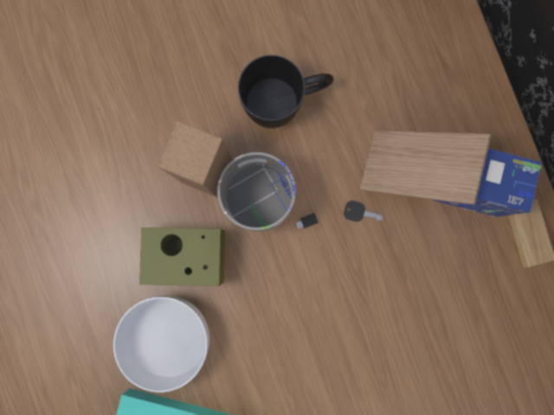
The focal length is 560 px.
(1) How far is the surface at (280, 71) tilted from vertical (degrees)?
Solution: 6
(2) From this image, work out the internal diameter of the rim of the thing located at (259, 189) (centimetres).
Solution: 8.2
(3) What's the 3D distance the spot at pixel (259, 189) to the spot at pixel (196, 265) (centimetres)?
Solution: 13.2
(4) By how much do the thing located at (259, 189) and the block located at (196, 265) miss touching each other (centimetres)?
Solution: 1.6
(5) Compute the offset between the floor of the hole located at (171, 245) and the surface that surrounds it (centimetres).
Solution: 4.9
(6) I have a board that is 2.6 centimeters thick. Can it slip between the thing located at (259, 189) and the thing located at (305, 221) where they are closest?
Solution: nope
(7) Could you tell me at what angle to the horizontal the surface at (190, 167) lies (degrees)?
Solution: 0
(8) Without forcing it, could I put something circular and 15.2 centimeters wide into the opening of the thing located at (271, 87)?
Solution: nope
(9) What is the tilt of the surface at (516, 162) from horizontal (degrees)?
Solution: 0
